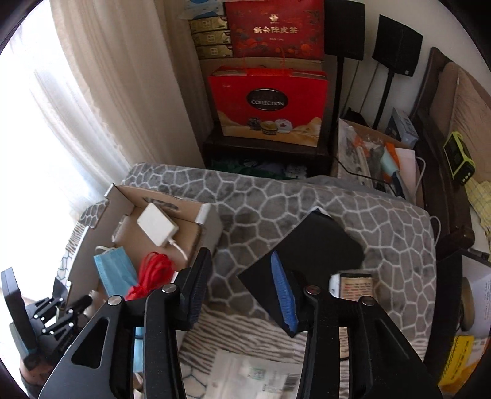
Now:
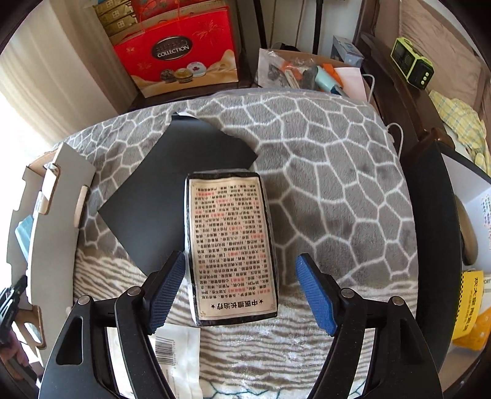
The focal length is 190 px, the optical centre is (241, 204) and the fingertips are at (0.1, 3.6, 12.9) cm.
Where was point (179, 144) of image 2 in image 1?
[317, 237]
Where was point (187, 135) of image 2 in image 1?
[324, 231]
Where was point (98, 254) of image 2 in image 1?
[229, 312]
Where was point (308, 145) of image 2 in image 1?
[392, 251]
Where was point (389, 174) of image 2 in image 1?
[428, 273]
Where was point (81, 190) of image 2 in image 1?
[211, 247]
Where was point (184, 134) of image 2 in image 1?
[322, 229]
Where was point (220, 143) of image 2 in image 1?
[346, 245]
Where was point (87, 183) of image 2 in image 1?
[216, 241]
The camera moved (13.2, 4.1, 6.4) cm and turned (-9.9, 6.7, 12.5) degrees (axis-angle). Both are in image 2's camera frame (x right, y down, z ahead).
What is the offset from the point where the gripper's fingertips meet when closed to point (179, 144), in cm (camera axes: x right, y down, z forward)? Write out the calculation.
Match in image 1: (317, 237)
Lens distortion: too large to triangulate
Depth ≈ 17.0 cm
Right of the camera ≈ -6.0 cm
Down from the camera ≈ -5.8 cm
From the fingertips = (right, down, depth) - fingertips = (-6.0, -5.8, 17.0) - (0.1, 3.6, 12.9) = (-6.1, -9.4, 4.1) cm
Between the fingers? no
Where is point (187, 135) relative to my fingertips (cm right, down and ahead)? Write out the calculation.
Match in image 1: (324, 231)
Lens distortion: too large to triangulate
Depth ≈ 17.0 cm
Right of the camera ≈ -5.2 cm
Down from the camera ≈ -6.6 cm
From the fingertips = (right, down, depth) - fingertips = (-5.2, -6.6, 17.0) - (0.1, 3.6, 12.9) = (-5.3, -10.2, 4.1) cm
Between the fingers? no
